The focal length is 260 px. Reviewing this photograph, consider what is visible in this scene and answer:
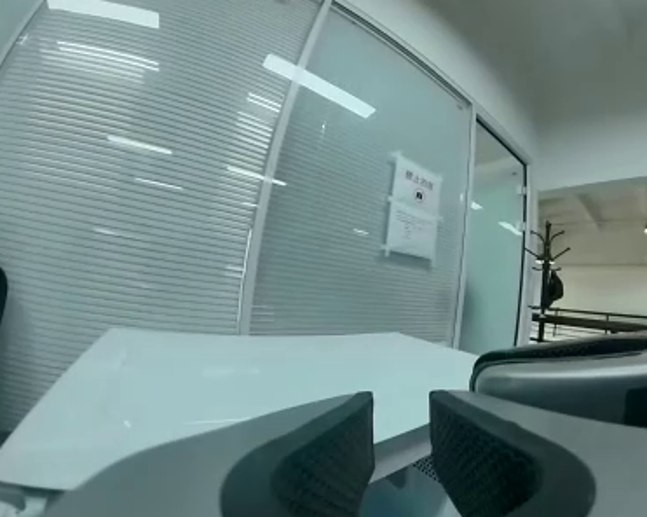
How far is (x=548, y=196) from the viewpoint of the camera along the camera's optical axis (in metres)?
1.660

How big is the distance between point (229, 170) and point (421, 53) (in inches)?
46.25

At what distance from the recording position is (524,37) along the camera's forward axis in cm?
141.3

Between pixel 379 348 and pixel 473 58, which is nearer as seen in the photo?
pixel 379 348

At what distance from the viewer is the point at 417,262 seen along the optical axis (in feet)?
3.739

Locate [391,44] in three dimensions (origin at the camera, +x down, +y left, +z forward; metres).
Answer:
(-1.084, -0.274, 1.091)

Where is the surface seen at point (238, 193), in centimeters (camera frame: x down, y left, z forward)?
(-20.4, 27.4, 84.5)

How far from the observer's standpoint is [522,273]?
1627 mm

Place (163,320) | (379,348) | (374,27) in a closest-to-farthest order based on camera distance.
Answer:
1. (379,348)
2. (163,320)
3. (374,27)

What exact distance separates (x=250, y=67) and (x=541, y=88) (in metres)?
2.658

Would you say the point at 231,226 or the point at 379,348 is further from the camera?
the point at 231,226

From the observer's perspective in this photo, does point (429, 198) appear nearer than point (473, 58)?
Yes

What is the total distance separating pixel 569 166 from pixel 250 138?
228.7cm

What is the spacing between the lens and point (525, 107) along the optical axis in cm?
166.6

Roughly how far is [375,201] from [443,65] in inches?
41.05

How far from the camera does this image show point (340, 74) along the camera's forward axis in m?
0.985

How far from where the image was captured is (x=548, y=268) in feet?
4.680

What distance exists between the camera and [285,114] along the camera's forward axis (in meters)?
0.899

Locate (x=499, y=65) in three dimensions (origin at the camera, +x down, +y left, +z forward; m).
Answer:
(-1.611, -1.303, 1.525)

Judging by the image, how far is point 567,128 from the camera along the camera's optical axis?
148.0 centimetres

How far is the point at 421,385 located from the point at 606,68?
3026 mm

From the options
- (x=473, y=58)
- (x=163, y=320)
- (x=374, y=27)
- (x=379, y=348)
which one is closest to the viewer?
(x=379, y=348)

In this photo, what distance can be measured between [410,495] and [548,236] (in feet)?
6.560
